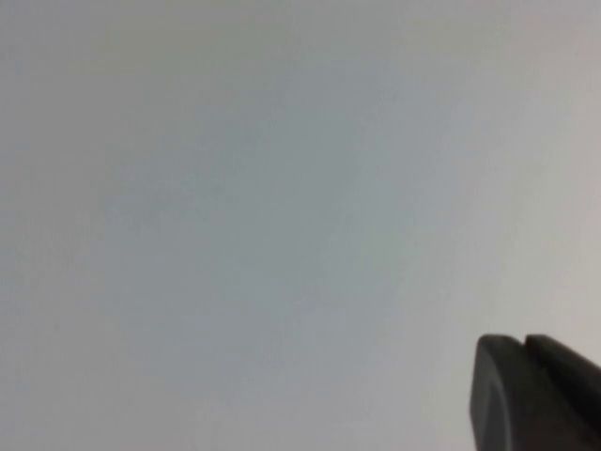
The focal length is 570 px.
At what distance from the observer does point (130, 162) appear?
0.315 meters

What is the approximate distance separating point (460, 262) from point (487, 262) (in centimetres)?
1.6

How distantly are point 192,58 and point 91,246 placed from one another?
0.118 m

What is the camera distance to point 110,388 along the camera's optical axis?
1.098 ft

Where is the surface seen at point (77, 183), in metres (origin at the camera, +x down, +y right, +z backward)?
(-0.027, -0.121, -0.315)

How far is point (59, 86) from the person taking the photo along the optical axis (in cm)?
30.7

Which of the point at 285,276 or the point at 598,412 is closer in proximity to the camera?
the point at 598,412

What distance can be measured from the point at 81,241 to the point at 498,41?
0.257 m

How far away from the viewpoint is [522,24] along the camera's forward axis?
0.314 m

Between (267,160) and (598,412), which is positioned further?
(267,160)

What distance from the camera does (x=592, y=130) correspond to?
0.326 metres

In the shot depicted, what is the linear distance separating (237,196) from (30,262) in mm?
121

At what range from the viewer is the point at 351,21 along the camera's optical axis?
0.309m

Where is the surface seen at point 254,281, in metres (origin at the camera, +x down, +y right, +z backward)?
(0.028, -0.025, -0.328)

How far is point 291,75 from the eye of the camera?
312mm

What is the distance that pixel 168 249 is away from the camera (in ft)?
1.060

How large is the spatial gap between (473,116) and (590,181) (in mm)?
79

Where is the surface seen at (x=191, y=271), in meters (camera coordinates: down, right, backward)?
(0.022, -0.061, -0.326)

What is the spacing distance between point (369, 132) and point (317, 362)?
0.138 metres

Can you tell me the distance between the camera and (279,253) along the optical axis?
32.6cm

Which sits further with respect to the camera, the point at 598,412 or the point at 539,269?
the point at 539,269
